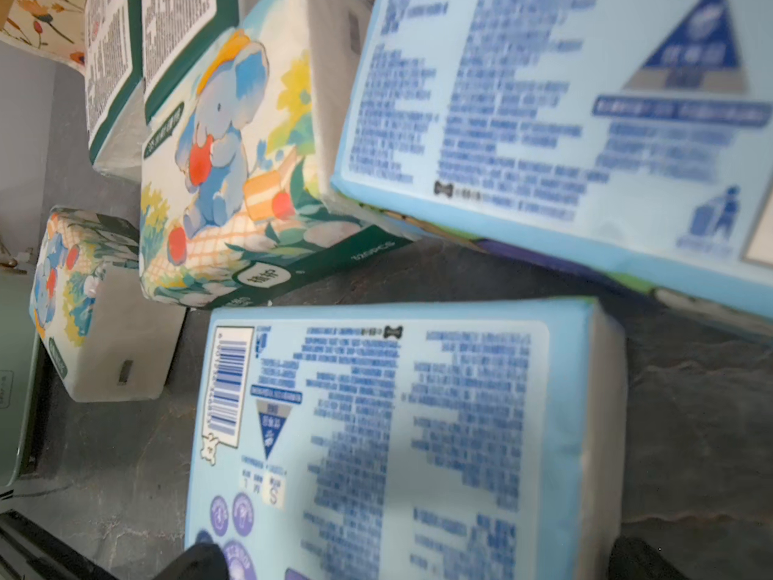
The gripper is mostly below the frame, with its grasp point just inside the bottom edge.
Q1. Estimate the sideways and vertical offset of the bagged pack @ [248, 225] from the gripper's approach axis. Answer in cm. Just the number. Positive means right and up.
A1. (-6.2, 5.3)

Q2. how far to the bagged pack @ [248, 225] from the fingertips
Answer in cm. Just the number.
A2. 11.6

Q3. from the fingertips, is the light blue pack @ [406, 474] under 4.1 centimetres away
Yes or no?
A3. Yes

